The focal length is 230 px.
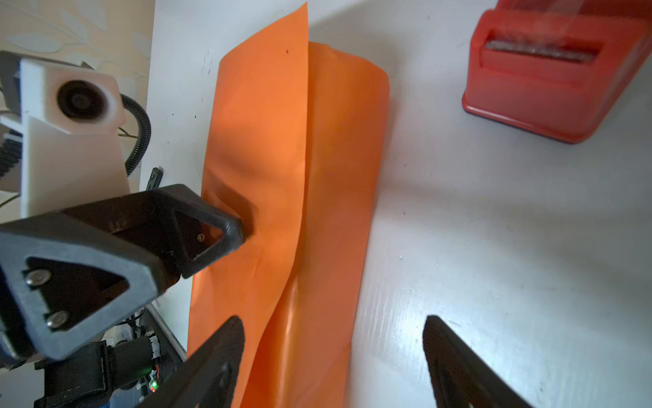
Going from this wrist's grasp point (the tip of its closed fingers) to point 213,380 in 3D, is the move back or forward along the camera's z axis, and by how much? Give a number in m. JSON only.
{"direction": "back", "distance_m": 0.020}

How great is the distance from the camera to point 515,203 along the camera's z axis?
130 millimetres

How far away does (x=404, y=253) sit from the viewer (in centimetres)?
16.6

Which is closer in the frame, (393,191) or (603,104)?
(603,104)

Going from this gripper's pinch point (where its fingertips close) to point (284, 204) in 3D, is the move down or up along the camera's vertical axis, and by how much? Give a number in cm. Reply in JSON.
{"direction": "up", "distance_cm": 4.7}

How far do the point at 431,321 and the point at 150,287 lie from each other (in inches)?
4.85

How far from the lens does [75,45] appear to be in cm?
49.6

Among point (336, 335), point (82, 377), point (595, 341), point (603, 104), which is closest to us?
point (603, 104)

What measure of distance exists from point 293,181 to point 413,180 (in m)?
0.09

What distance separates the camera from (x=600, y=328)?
109 mm

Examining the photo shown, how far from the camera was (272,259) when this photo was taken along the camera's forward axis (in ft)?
0.45

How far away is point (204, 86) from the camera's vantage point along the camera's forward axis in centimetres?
36.7

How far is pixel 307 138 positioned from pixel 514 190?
12.0 centimetres

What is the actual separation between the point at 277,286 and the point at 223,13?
39.2 centimetres

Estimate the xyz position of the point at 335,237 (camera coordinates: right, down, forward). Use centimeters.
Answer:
(0.1, 2.3, 14.7)

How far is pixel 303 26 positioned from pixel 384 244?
140 millimetres

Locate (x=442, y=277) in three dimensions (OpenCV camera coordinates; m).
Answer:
(0.072, 0.049, 0.151)

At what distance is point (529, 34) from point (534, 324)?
0.13 m

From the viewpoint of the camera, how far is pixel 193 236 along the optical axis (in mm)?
171

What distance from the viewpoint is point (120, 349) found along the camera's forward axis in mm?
397

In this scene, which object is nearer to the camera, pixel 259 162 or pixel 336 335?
pixel 259 162

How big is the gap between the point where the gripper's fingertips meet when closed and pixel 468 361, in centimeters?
4.9

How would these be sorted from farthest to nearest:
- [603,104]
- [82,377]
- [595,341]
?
[82,377], [595,341], [603,104]

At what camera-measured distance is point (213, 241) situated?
6.40 inches

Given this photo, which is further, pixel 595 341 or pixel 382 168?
pixel 382 168

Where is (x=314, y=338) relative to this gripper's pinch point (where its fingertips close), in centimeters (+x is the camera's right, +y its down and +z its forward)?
(-1.2, 3.5, 5.4)

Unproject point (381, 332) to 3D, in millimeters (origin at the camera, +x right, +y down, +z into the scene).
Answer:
(37, 96, 174)
